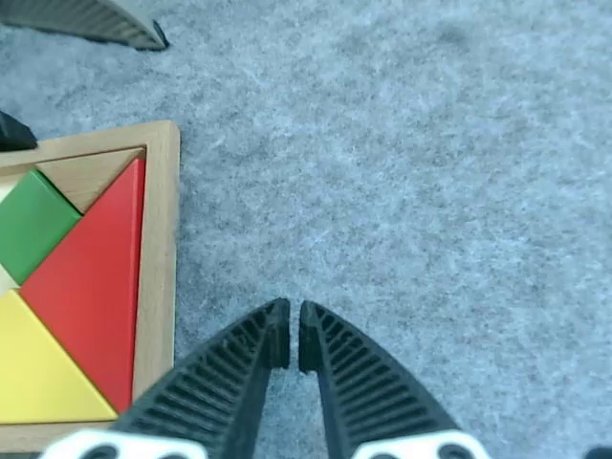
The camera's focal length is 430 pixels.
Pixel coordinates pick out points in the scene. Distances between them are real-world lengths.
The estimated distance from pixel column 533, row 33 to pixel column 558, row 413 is 13.2 centimeters.
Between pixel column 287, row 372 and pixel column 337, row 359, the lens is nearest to pixel column 337, row 359.
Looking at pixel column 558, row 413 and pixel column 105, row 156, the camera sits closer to pixel column 558, row 413.
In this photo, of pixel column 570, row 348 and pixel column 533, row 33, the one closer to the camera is pixel column 570, row 348.
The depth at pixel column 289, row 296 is 15.4 centimeters.
